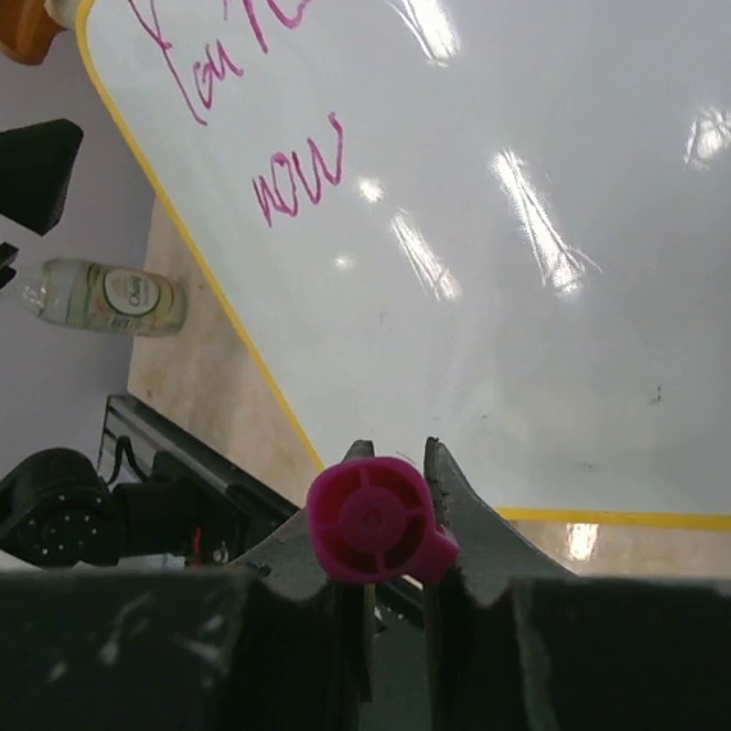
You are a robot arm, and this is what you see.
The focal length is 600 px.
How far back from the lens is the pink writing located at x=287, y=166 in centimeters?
23 centimetres.
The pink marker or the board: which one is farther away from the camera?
The board.
